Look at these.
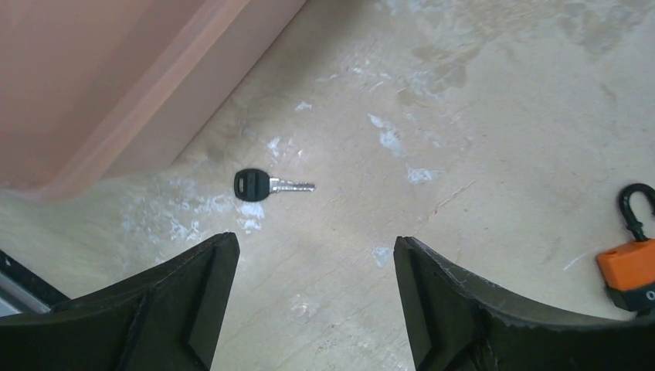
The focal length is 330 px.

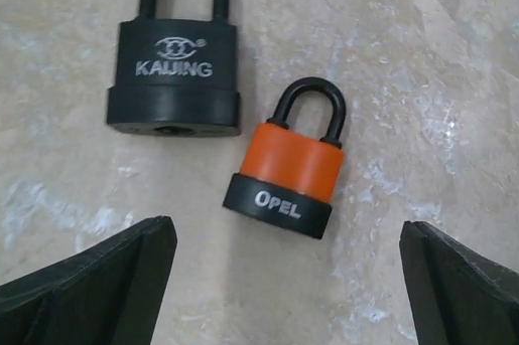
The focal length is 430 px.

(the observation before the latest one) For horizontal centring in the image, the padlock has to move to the left.
